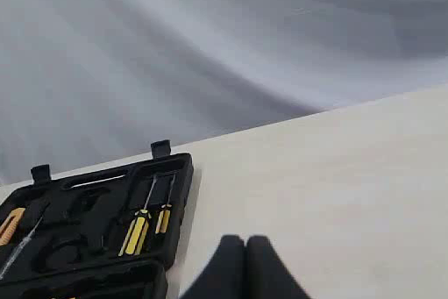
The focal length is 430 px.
To center on the toolbox at pixel (x=181, y=201), the arm must translate left.
Along the gripper's pointing direction, the toolbox at pixel (x=181, y=201) lies ahead of the fingertips by 36.9 cm.
